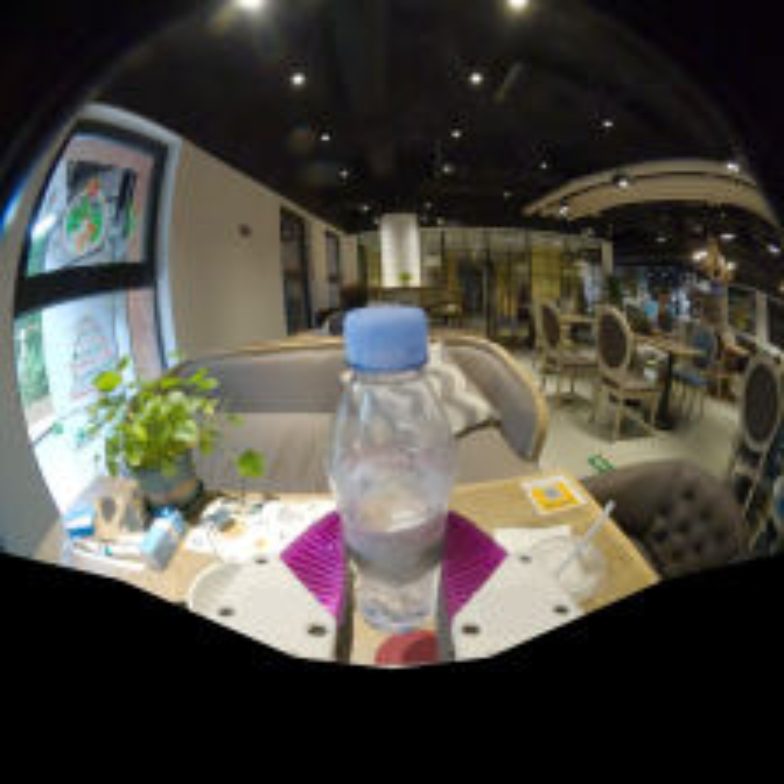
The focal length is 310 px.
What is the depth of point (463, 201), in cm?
491.0
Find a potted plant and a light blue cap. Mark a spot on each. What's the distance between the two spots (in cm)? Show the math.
Potted plant: pixel (152, 432), depth ≈ 37.1 cm
Light blue cap: pixel (386, 337), depth ≈ 7.8 cm
Offset across the image ≈ 39.5 cm
Depth offset = 37.1 − 7.8 = 29.3 cm
Straight-line distance = √(offset across the image² + depth offset²) = √(39.5² + 29.3²) = 49.2 cm
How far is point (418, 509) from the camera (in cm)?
8.9
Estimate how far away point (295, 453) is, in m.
1.098
